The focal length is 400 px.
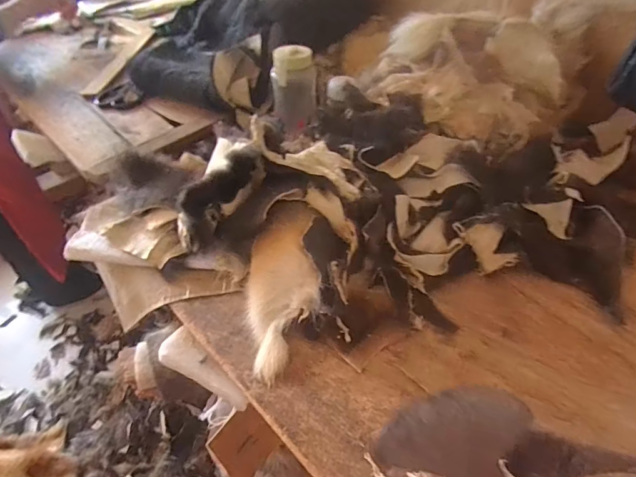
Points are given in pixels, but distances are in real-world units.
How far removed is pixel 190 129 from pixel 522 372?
712 mm

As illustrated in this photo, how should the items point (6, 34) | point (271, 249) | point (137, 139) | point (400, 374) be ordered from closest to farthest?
1. point (400, 374)
2. point (271, 249)
3. point (137, 139)
4. point (6, 34)

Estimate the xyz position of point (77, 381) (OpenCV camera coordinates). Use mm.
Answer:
(-868, 517, 1485)

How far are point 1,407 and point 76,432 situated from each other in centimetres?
36.9

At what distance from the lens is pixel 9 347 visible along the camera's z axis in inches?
64.90

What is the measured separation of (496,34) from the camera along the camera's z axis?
69.6 centimetres

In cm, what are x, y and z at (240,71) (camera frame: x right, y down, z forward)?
(-16.0, -34.6, 82.6)

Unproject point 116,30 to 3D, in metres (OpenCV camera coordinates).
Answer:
(-0.628, -0.649, 1.248)

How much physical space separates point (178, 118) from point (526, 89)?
68.4cm

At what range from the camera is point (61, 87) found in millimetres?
971

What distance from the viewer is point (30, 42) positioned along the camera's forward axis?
119.8cm

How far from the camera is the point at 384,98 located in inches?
26.63

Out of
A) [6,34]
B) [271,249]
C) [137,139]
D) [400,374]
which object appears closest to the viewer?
[400,374]

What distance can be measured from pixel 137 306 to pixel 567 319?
584mm

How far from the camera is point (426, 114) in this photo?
0.659 meters

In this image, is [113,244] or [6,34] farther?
[6,34]

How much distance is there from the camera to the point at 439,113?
0.655 metres

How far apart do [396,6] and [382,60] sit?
0.238 meters

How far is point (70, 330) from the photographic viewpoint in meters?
1.631

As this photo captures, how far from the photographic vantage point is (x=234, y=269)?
1.810ft

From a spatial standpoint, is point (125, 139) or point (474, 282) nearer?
point (474, 282)

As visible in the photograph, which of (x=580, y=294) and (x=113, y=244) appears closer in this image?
(x=580, y=294)

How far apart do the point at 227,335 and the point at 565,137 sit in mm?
705
